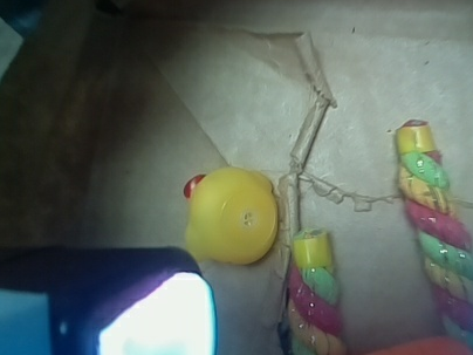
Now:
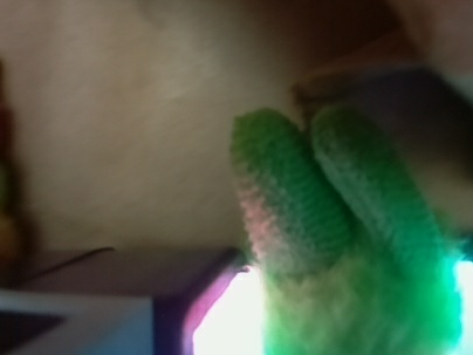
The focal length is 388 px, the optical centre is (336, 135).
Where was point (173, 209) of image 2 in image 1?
out of view
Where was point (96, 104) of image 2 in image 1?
out of view
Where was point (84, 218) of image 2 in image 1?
out of view
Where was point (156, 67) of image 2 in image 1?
out of view
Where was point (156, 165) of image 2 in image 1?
out of view
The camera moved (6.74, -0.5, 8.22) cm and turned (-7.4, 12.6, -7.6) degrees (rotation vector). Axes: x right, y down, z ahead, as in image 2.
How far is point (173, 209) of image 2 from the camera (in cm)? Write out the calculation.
In image 1: out of view, so can't triangulate
Estimated depth ≈ 7.3 cm
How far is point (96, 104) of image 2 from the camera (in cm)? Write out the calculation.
In image 1: out of view, so can't triangulate
Estimated depth ≈ 7.1 cm
